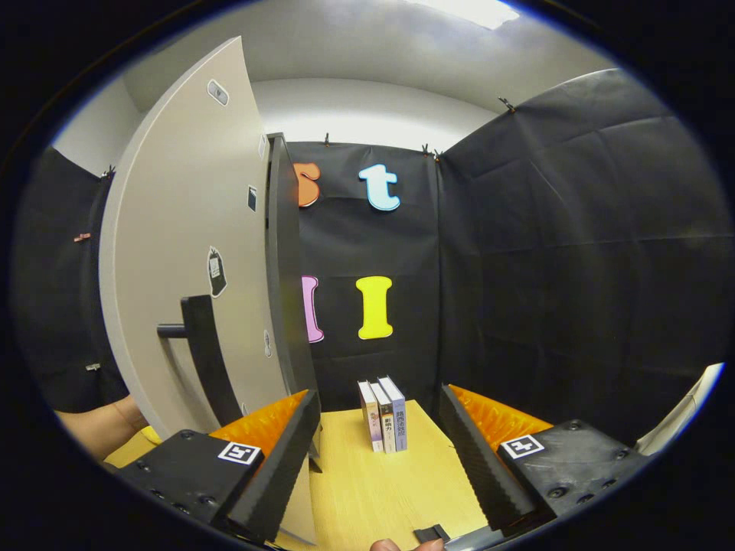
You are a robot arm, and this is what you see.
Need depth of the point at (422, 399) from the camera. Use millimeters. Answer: 1128
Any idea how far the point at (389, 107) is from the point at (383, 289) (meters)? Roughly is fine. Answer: 1.28
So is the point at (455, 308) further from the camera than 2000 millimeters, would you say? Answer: no
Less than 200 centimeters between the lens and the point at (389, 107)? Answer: yes
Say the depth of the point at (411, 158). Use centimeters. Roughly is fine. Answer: 118
